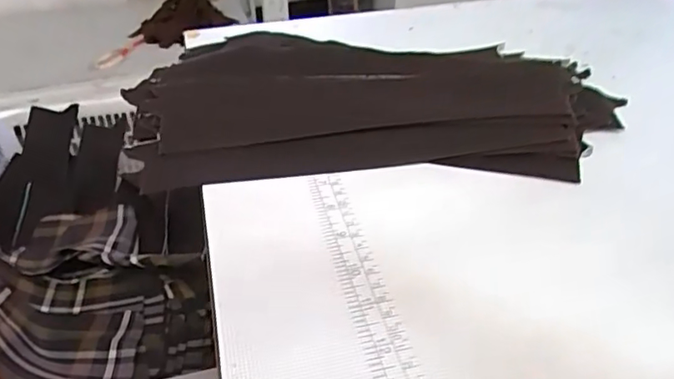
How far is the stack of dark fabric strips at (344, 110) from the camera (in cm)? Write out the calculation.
Edge pixels: (137, 110), (621, 101)
Actual size: about 35.7 cm
Size in the image = sqrt((621 - 137)^2 + (110 - 101)^2) = 484 px
Focal length: about 560 px
Depth = focal length * actual size / size in the image = 560 * 35.7 / 484 = 41.3 cm
